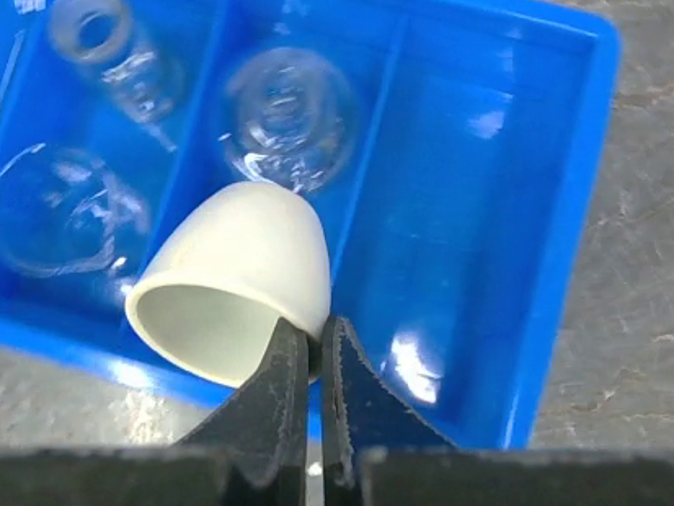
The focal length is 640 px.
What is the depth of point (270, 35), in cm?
33.2
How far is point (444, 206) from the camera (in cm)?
34.0
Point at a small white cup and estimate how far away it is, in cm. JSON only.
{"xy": [243, 263], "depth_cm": 13.1}
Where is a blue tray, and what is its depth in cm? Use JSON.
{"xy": [454, 214], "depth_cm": 34.0}
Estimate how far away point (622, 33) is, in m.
0.349
